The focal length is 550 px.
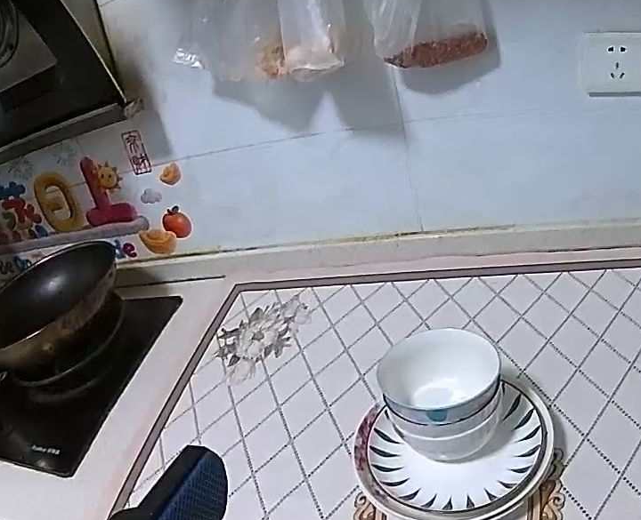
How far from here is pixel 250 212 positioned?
2.954ft

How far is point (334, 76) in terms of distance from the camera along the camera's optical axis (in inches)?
28.79

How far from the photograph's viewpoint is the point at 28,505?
626 millimetres

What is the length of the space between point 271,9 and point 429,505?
58.0 centimetres

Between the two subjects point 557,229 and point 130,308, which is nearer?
point 557,229

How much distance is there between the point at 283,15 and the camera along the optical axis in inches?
24.44

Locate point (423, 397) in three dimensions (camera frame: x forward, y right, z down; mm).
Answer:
(520, 98, 134)

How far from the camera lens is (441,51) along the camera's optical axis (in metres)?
0.642

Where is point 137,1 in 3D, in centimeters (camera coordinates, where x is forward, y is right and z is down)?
(73.6, -29.4, -38.3)

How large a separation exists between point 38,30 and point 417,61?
0.529 meters

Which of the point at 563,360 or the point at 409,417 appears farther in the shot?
the point at 563,360

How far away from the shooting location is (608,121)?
25.69 inches

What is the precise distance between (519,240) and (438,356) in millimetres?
342

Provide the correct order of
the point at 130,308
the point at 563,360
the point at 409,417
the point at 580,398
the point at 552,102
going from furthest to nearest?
the point at 130,308 > the point at 552,102 > the point at 563,360 > the point at 580,398 > the point at 409,417

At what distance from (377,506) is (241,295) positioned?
50.0 centimetres

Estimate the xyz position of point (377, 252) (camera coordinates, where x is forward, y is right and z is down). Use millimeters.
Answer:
(860, 89, -11)

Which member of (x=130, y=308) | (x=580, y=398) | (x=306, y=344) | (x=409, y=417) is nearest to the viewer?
(x=409, y=417)

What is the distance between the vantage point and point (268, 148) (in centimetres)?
82.5

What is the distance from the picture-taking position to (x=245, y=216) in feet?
2.981

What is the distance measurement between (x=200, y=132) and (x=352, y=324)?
0.381 metres

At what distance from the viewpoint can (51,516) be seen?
0.602 meters

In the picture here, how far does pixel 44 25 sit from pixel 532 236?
77.4 centimetres

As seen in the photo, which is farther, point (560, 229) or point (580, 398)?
point (560, 229)
